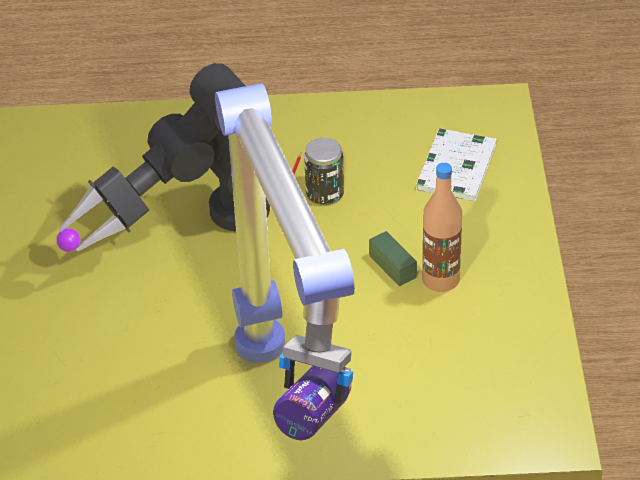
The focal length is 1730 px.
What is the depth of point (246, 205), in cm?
306.4
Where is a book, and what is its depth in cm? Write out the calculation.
Location: (463, 160)
Edges: (428, 154), (484, 175)
Size in pixels = √((484 - 428)² + (175 - 154)²) = 60 px
Actual size ≈ 13.4 cm
Distance from the camera = focal length · actual size / size in pixels = 1730 · 13.4 / 60 = 386.4 cm
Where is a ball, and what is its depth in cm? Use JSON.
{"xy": [68, 240], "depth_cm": 340.4}
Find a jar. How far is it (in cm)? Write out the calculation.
Location: (324, 171)
Edges: (322, 138), (325, 204)
Size in pixels = √((325 - 322)² + (204 - 138)²) = 66 px
Actual size ≈ 14.1 cm
Distance from the camera = focal length · actual size / size in pixels = 1730 · 14.1 / 66 = 369.6 cm
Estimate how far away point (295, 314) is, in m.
3.433
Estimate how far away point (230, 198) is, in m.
3.575
